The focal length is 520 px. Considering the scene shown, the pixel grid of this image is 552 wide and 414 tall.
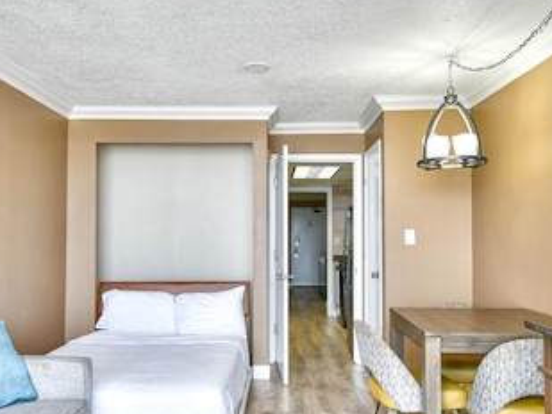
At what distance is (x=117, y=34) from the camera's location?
9.93 feet

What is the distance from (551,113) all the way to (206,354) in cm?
263

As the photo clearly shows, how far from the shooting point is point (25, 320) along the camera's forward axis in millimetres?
3808

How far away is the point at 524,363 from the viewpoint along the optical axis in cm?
245

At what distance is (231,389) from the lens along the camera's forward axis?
295 cm

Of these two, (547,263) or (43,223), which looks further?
(43,223)

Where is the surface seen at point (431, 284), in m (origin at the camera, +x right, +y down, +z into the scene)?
(1.34, 0.68, 4.52)

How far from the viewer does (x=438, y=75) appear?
12.6 ft

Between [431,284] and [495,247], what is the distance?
0.71 metres

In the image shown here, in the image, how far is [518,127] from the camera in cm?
361

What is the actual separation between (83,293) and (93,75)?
2000mm

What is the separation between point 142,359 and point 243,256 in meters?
2.08

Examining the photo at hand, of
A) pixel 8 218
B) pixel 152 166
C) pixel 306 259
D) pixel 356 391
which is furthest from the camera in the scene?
pixel 306 259

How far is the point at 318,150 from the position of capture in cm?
544

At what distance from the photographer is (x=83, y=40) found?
3119mm

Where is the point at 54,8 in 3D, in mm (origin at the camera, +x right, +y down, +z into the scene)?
(-1165, -1041, 2678)

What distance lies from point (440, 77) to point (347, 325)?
14.1 ft

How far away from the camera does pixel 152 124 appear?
474cm

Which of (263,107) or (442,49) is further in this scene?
(263,107)

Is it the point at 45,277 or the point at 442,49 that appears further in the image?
the point at 45,277

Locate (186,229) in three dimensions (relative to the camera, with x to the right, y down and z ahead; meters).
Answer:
(-0.91, 0.23, 5.17)

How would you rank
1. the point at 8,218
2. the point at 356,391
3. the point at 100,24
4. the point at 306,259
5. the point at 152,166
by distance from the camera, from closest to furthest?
the point at 100,24 → the point at 8,218 → the point at 356,391 → the point at 152,166 → the point at 306,259

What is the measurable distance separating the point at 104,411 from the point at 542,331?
2080 mm
